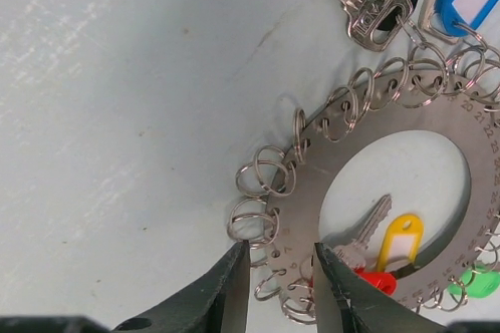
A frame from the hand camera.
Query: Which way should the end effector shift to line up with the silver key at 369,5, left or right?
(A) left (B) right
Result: (B) right
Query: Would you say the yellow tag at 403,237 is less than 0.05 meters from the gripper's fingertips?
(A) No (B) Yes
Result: (A) No
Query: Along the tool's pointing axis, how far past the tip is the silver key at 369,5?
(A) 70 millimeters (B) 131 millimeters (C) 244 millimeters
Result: (A) 70 millimeters
